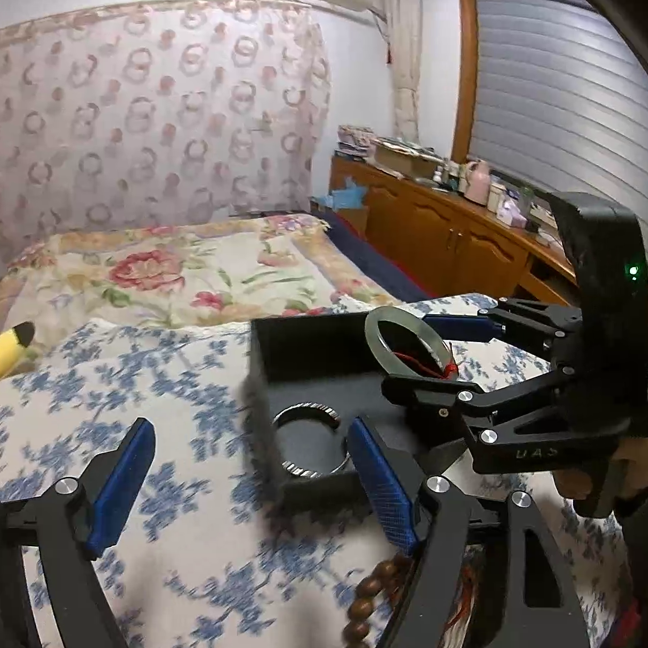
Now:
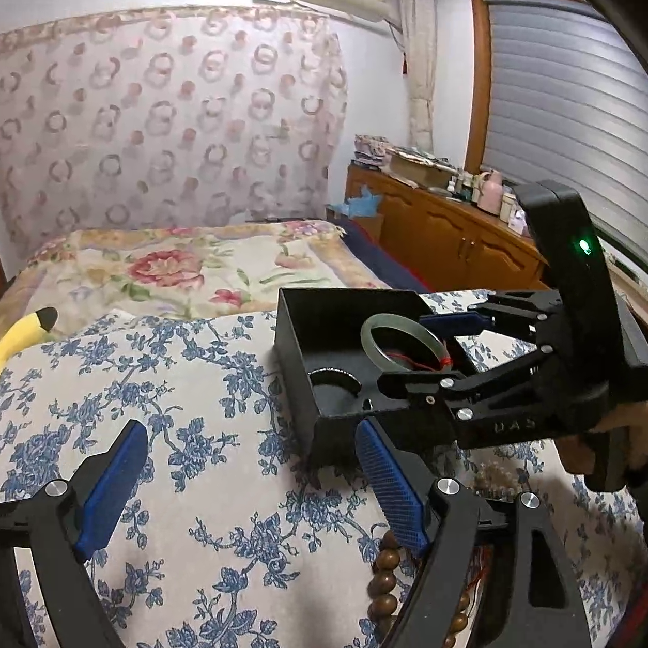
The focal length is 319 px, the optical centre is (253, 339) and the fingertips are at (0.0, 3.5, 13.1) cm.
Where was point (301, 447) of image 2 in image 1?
[274, 492]
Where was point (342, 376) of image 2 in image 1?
[320, 411]
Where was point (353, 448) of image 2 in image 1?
[330, 489]
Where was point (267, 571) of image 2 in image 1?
[242, 619]
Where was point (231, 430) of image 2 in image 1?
[203, 476]
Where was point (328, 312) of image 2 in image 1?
[306, 341]
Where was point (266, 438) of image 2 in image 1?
[238, 484]
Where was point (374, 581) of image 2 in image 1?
[349, 626]
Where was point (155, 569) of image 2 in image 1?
[134, 617]
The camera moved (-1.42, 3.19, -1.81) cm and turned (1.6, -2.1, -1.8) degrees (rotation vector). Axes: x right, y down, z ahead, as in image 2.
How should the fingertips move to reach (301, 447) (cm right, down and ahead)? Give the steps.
Same point in image 1: (274, 492)
Lens distortion: too large to triangulate
Estimated depth ≈ 19.4 cm
Right of the camera ≈ 3.1 cm
Down from the camera ≈ 6.9 cm
Offset = (right, down, depth) - fingertips = (3.1, 6.9, 19.4) - (0.0, 3.5, 13.1) = (3.1, 3.4, 6.3) cm
Would the fingertips close on that exact spot? no
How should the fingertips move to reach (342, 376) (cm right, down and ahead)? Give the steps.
Same point in image 1: (320, 411)
Lens distortion: small
Without the rotation = (320, 411) rotated by (-1.6, 2.1, 1.8) degrees = (330, 423)
Disparity in y = 423 - 376 = 47 px
Pixels from centre = 423 - 339 = 84 px
Depth = (focal length × move down - pixels from centre × move ahead) / disparity = (319 × 3.19 - 84 × (-1.81)) / 47 = (1017.61 - (-152.04)) / 47 = 1169.65 / 47 = 24.9 cm
Right of the camera ≈ 7.3 cm
Down from the camera ≈ 3.1 cm
Offset = (right, down, depth) - fingertips = (7.3, 3.1, 24.9) - (0.0, 3.5, 13.1) = (7.3, -0.4, 11.8) cm
Would the fingertips close on that exact spot? no
